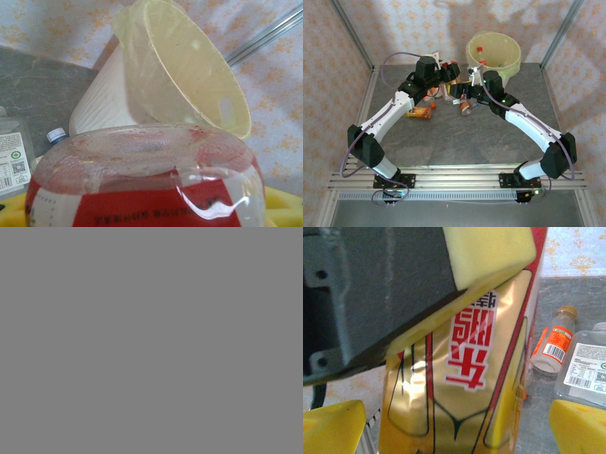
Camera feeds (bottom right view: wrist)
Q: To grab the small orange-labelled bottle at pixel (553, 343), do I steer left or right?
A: right
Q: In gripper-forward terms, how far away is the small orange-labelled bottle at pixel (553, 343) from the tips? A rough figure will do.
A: 0.24 meters
